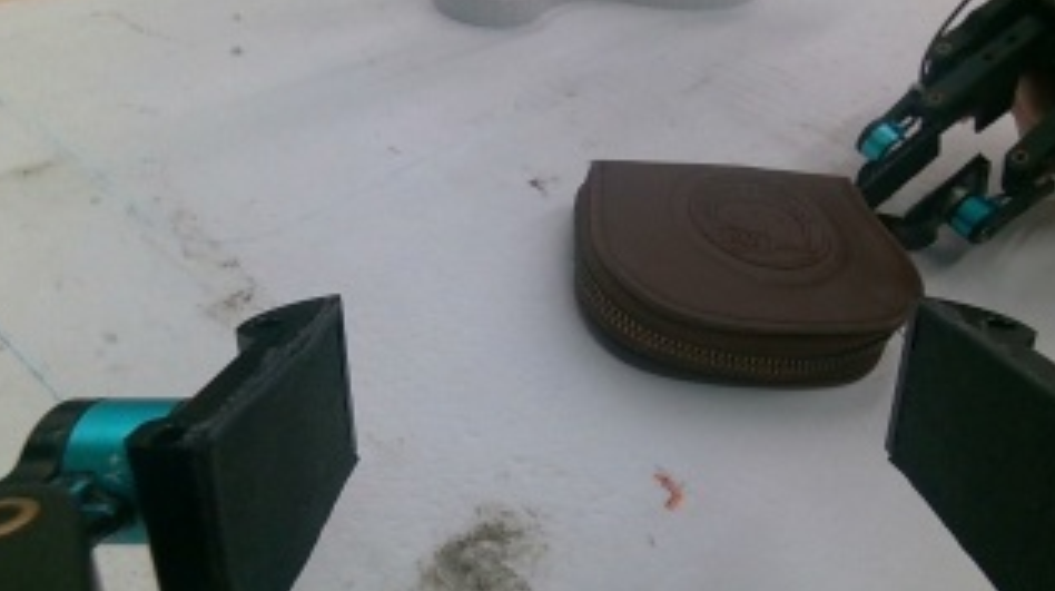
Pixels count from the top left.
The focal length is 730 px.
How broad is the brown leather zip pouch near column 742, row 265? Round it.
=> 11 cm.
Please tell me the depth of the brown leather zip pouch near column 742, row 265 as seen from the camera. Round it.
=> 22 cm.
